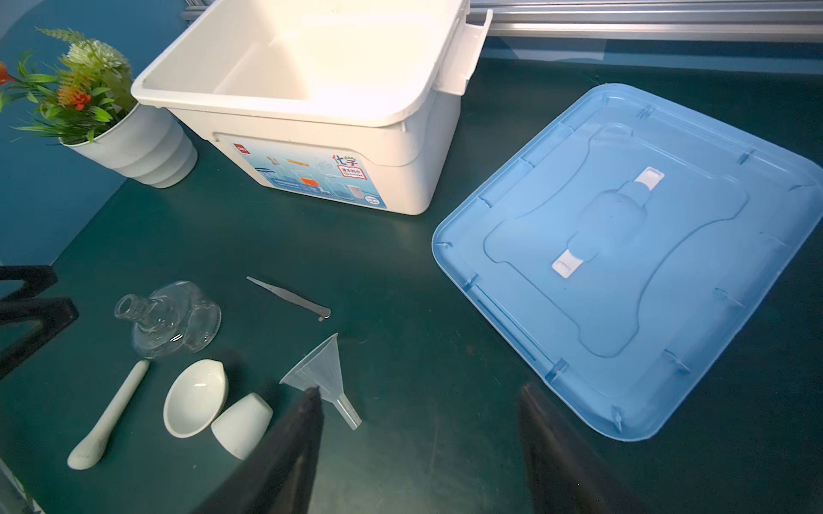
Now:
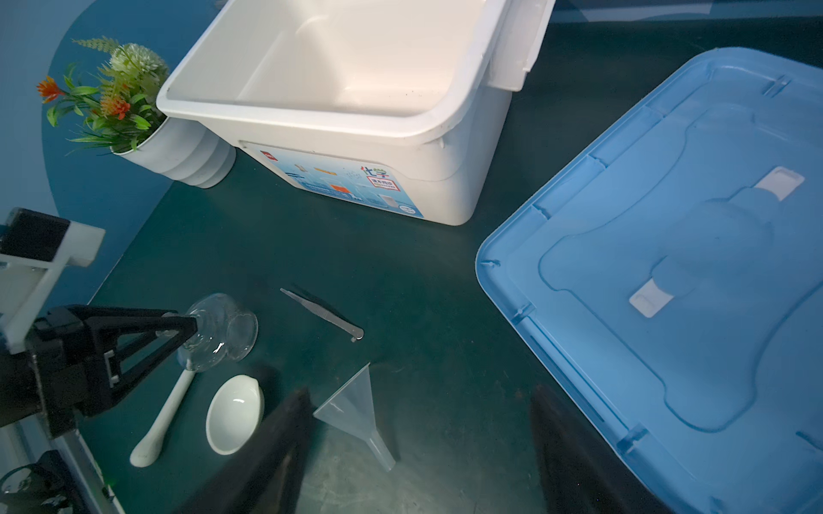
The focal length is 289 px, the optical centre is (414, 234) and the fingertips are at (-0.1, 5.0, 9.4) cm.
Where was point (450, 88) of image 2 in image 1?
[410, 84]
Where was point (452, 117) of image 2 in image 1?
[411, 105]
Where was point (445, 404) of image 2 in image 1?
[406, 365]
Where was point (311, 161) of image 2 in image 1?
[285, 152]
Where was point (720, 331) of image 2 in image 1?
[614, 284]
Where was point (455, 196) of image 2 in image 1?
[414, 185]
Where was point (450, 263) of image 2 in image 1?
[410, 247]
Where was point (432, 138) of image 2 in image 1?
[396, 120]
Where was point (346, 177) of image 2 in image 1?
[318, 168]
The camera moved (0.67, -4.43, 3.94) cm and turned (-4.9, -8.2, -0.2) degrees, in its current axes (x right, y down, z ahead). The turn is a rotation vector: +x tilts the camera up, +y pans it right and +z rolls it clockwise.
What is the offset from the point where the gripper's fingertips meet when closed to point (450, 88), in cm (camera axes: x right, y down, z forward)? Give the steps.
Same point in image 1: (410, 84)
Lens distortion: small, but non-square pixels can throw off triangulation
Estimated depth ≈ 16.2 cm
Right of the camera ≈ 2.0 cm
Down from the camera ≈ -7.7 cm
Offset = (right, down, depth) - fingertips = (2.0, -7.7, 16.2) - (-0.1, 5.0, 9.4) = (2.1, -12.7, 6.8) cm
Between the fingers? no
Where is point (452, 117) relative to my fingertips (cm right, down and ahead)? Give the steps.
Same point in image 1: (411, 105)
Lens distortion: small
Corrected for the turn = (411, 105) rotated by (4.9, 8.2, 0.2) degrees = (454, 73)
Disparity in y = 73 - 117 = -44 px
Pixels from centre = 73 - 234 = -161 px
Depth = (focal length × move down - pixels from centre × move ahead) / disparity = (289 × (-4.43) - (-161) × 3.94) / (-44) = (-1280.27 - (-634.34)) / (-44) = -645.93 / (-44) = 14.7 cm
Right of the camera ≈ 1.9 cm
Down from the camera ≈ -5.6 cm
Offset = (right, down, depth) - fingertips = (1.9, -5.6, 14.7) - (-0.1, 5.0, 9.4) = (2.0, -10.6, 5.3) cm
Between the fingers? no
